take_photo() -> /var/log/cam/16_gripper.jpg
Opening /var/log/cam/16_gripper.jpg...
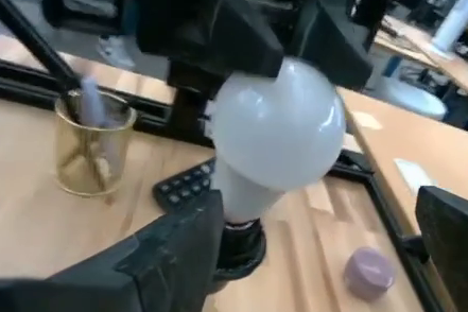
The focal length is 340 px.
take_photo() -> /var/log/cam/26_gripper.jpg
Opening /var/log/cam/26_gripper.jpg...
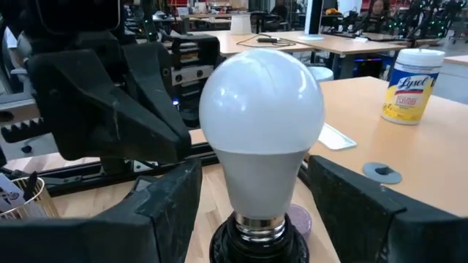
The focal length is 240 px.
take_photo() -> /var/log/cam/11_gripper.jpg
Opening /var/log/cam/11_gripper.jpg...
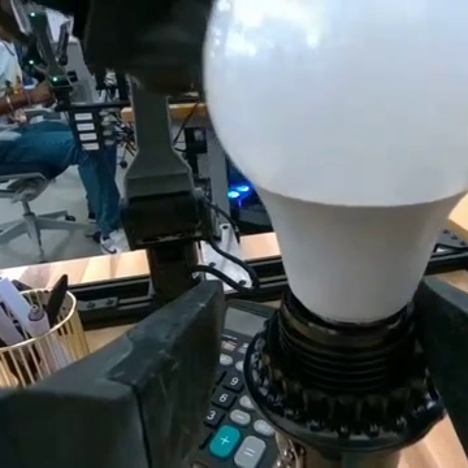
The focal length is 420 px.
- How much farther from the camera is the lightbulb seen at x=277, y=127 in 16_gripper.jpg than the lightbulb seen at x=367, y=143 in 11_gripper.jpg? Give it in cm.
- 6.6 centimetres
